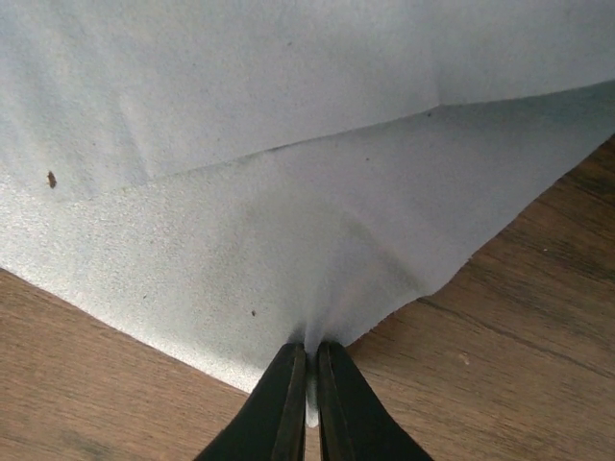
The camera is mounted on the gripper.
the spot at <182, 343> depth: 0.097 m
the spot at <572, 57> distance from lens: 0.064 m
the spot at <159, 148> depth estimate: 0.077 m
